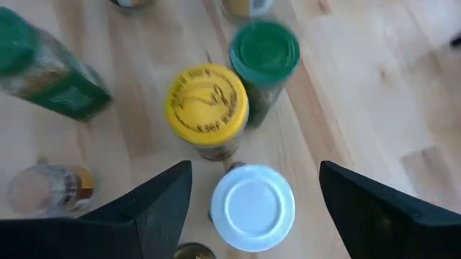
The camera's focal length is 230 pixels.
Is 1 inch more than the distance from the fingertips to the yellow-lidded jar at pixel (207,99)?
No
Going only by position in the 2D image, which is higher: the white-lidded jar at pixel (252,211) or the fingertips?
In the 2D image, the fingertips appear higher than the white-lidded jar at pixel (252,211).
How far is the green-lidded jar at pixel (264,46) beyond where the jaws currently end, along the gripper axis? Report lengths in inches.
Approximately 2.3 inches.
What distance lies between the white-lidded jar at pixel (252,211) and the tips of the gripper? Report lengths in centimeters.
I estimate 2.7 centimeters.
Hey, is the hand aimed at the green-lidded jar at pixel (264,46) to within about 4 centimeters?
No
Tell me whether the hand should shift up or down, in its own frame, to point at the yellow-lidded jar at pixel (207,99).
Move the gripper up.
